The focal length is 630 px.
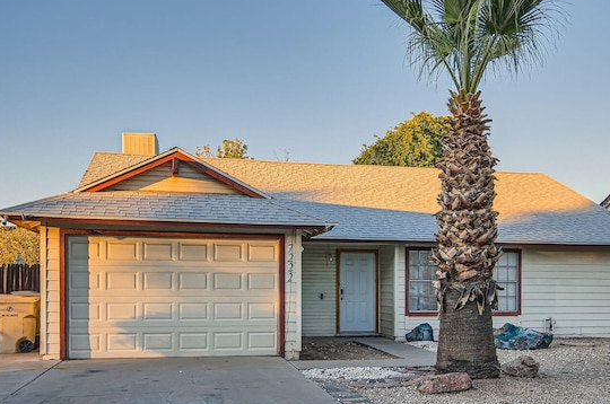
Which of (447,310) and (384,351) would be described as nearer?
(447,310)

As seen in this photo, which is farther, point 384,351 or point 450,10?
point 384,351

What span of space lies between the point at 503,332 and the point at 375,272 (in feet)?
12.4

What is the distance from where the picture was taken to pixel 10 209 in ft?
35.2

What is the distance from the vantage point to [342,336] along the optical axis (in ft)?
52.8

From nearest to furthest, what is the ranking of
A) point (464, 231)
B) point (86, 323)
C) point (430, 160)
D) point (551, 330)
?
1. point (464, 231)
2. point (86, 323)
3. point (551, 330)
4. point (430, 160)

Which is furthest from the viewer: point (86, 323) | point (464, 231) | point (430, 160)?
point (430, 160)

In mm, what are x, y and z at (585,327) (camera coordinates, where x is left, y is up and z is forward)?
(-7338, -3293, 16359)

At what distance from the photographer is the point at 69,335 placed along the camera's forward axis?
37.6 feet

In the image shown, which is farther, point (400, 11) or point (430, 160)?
point (430, 160)

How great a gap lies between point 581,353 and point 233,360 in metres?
6.99

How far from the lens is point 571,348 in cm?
1383

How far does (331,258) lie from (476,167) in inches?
298

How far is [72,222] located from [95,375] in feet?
9.36

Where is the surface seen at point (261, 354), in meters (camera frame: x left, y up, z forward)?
(0.83, -2.92, 12.10)

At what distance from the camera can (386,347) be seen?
14.0m

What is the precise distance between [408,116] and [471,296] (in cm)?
2681

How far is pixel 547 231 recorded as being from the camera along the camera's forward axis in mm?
16334

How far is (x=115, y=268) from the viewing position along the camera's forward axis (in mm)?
11710

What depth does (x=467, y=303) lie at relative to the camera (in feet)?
30.1

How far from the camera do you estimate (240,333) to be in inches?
476

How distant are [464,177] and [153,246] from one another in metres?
5.92

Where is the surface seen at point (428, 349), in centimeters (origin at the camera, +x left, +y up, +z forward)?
(-269, -320, 1368)
